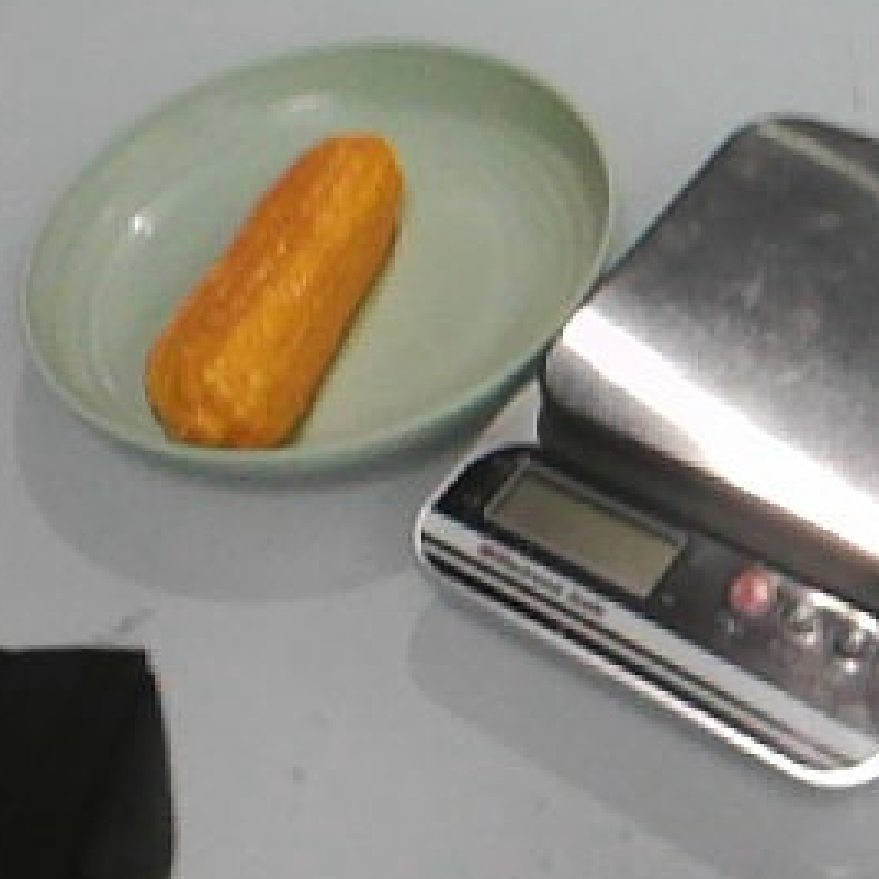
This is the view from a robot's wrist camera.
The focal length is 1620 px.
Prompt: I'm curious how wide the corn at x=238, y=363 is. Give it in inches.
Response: 1.7 in, roughly.

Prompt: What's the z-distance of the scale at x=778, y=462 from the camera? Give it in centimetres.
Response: The scale at x=778, y=462 sits about 42.6 cm away.

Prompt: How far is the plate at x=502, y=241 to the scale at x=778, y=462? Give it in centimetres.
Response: Straight line: 15.6 cm.

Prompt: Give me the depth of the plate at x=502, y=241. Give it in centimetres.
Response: The camera is 54.7 cm from the plate at x=502, y=241.

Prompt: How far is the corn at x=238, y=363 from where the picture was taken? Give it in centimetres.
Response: The corn at x=238, y=363 sits about 47.0 cm away.

